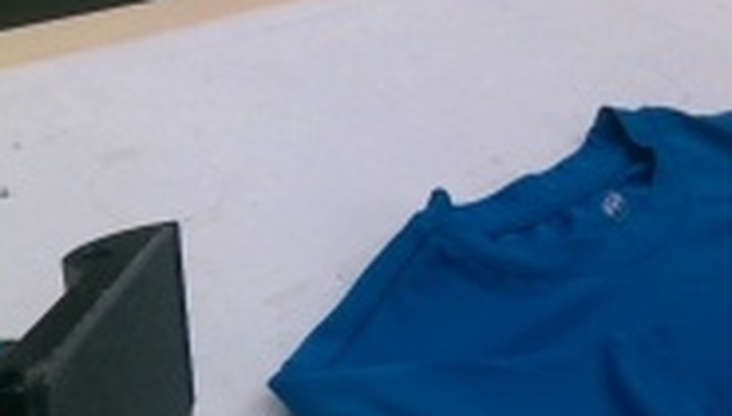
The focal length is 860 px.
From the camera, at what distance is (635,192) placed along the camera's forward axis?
0.348m

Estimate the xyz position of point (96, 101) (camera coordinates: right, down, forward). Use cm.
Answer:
(-11.6, -4.6, 38.1)

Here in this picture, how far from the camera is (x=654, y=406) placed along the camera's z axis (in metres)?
0.245

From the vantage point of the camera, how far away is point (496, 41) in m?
0.477

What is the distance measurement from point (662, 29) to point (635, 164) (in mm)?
187

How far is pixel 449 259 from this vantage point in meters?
0.292

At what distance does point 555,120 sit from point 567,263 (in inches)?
4.81

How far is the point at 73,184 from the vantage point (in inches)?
12.82

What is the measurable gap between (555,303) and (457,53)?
8.21 inches

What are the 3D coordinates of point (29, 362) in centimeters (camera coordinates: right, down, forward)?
(-2.9, 1.3, 7.4)

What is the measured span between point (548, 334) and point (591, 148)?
135 mm

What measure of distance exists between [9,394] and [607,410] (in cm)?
20.7

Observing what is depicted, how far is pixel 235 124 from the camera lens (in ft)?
1.222

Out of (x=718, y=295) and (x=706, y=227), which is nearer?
(x=718, y=295)

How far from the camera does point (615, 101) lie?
0.429 m

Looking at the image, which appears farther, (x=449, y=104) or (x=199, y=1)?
(x=199, y=1)

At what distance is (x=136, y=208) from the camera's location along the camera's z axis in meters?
0.317

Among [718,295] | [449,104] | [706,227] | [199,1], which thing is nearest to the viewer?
[718,295]

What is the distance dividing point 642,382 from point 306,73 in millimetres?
234

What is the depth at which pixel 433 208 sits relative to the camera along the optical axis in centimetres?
30.5

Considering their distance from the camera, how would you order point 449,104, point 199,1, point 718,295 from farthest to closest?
point 199,1, point 449,104, point 718,295

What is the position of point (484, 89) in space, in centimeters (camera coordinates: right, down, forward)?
(5.9, -5.8, 42.5)

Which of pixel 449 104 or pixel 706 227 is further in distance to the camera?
pixel 449 104
